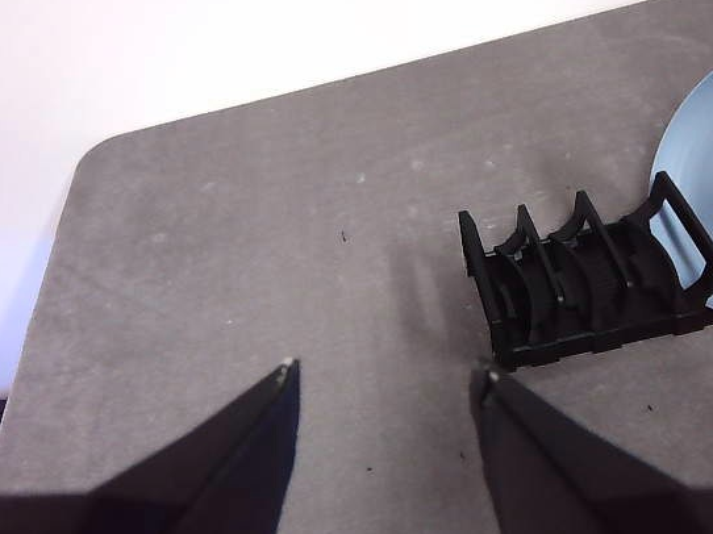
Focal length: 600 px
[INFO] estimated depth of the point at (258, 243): 658 mm
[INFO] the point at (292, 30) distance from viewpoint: 763 mm
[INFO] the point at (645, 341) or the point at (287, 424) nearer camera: The point at (287, 424)
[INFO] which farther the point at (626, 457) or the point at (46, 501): The point at (626, 457)
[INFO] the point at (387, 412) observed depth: 501 mm
